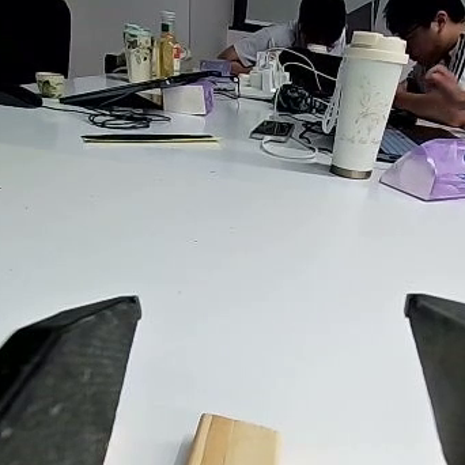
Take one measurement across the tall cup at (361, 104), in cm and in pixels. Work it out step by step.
Physical size ≈ 7.3 cm
Edges: (338, 97), (389, 113)
Size in the image = √((389 − 338)² + (113 − 97)²) = 53 px
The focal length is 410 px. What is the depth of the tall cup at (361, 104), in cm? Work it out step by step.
Distance from the camera = focal length × physical size ÷ size in the image = 410 × 7.3 ÷ 53 = 56.5 cm
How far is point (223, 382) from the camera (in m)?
0.218
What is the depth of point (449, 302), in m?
0.089
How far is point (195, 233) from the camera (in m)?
0.368
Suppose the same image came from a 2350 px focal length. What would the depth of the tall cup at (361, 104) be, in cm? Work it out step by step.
Distance from the camera = focal length × physical size ÷ size in the image = 2350 × 7.3 ÷ 53 = 323.7 cm
